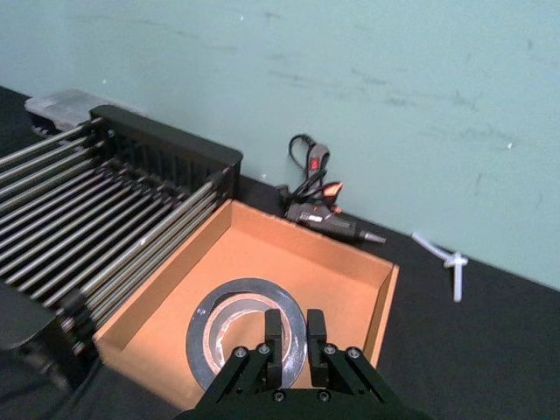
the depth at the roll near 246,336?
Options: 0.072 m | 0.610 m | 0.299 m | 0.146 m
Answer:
0.299 m
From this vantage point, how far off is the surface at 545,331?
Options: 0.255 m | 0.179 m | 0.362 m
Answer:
0.362 m
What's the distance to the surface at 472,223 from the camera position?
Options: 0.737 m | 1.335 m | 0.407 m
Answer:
0.407 m
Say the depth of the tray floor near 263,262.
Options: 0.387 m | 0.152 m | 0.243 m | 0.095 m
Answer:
0.387 m
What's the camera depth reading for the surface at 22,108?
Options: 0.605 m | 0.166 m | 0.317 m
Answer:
0.605 m
